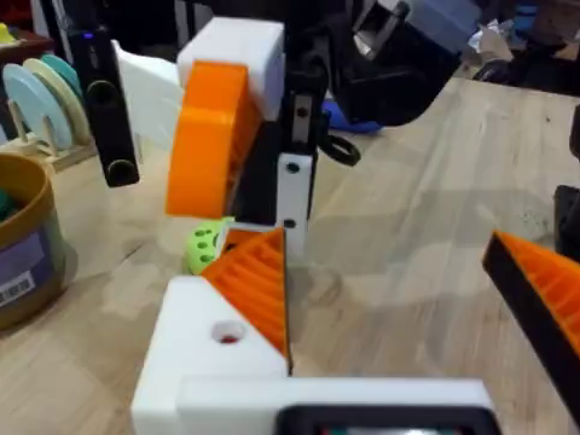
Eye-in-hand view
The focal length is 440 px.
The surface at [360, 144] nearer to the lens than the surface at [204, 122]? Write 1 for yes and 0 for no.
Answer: 0
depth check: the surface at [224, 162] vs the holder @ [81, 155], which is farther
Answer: The holder @ [81, 155]
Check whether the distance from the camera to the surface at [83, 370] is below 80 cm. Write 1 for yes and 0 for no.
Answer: 1
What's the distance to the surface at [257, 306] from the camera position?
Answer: 16.7 cm
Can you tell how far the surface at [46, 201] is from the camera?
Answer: 34.0 cm
